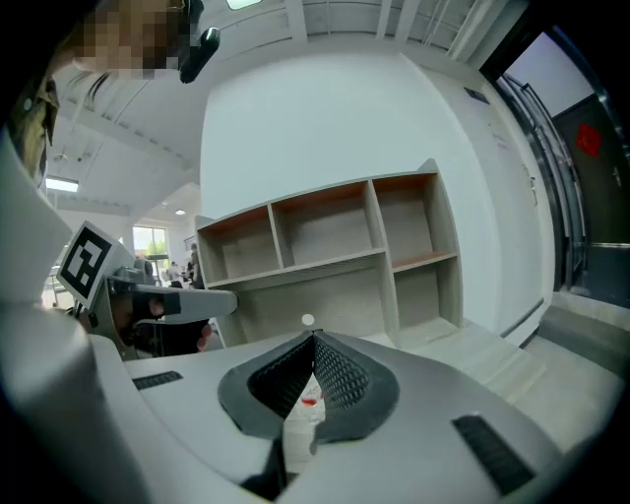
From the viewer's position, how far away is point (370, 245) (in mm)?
527

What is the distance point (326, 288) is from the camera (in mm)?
552

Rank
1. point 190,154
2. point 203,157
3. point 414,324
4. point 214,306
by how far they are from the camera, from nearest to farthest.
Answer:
1. point 214,306
2. point 414,324
3. point 203,157
4. point 190,154

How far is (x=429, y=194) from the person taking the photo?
0.44 m

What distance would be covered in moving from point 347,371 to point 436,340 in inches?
21.45

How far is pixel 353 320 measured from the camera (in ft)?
1.79

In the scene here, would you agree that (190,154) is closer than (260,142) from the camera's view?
No

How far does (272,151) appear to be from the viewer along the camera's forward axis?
0.55m

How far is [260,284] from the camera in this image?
1.857 ft

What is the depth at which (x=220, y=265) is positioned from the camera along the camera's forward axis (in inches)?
22.10

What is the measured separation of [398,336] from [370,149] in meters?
0.70

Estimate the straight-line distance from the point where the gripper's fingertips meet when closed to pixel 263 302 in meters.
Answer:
0.54

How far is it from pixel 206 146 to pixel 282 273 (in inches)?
32.62

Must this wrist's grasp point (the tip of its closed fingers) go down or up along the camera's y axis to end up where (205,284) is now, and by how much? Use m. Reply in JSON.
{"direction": "down", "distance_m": 0.051}

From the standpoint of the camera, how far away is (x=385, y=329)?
1.717ft

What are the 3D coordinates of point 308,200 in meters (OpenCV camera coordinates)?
(-0.021, -0.185, 0.475)

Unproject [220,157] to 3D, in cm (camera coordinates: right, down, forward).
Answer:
(-45.9, -48.0, 57.6)

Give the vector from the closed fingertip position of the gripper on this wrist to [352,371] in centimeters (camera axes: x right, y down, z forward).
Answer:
(2.6, 0.5, -4.4)

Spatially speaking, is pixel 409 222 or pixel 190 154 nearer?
pixel 409 222

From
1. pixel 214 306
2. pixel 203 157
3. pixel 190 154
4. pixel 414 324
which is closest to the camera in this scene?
pixel 214 306

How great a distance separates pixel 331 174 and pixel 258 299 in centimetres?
58.3

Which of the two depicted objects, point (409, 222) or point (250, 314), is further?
point (250, 314)

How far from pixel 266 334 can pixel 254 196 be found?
1.938 ft

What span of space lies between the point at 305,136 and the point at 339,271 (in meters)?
0.58

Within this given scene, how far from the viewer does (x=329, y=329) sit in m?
0.56

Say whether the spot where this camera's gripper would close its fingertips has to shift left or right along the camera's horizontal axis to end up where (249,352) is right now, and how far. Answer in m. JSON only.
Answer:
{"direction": "left", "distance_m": 0.029}

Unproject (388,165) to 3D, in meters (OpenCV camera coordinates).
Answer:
(0.295, -0.362, 0.506)
